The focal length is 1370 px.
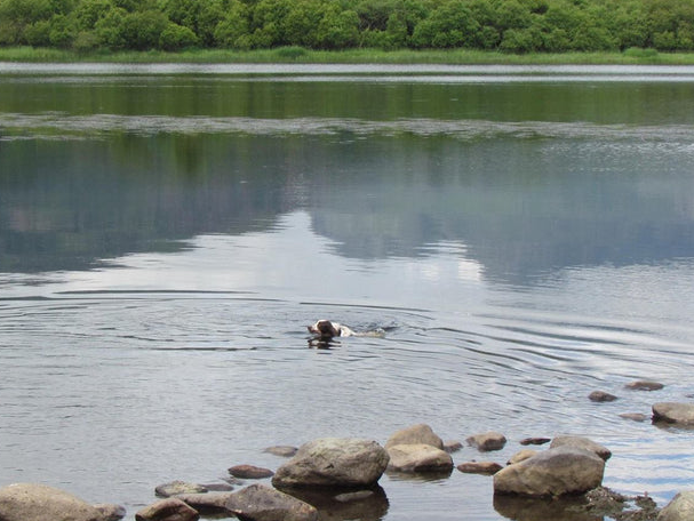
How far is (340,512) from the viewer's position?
43.9 ft

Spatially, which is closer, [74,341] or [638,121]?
[74,341]

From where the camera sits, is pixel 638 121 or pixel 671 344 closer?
pixel 671 344

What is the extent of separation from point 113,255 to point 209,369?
30.8ft

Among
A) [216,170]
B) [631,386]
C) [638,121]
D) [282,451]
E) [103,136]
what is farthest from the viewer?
[638,121]

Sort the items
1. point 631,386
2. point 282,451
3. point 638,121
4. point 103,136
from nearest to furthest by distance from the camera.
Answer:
point 282,451, point 631,386, point 103,136, point 638,121

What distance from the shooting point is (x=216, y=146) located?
2011 inches

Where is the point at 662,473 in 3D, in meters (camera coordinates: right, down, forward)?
(3.32, 2.25, 14.36)

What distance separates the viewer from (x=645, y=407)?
16921mm

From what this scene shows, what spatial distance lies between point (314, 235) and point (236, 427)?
1448 cm

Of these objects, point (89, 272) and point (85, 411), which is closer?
point (85, 411)

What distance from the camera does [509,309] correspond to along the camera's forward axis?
22209mm

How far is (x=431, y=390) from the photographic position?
17740 millimetres

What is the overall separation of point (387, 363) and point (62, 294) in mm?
7072

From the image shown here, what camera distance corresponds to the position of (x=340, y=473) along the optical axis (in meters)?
13.8

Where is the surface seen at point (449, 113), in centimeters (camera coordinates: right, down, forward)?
(527, -752, 7021)

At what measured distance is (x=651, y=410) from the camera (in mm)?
16780

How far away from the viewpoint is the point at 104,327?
836 inches

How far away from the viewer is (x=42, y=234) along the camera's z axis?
98.9 feet

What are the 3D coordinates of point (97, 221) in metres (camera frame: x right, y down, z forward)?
(-5.86, -0.93, 32.39)

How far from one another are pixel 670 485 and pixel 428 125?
4846 centimetres

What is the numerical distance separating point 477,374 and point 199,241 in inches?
483

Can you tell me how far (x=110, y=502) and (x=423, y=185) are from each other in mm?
26294
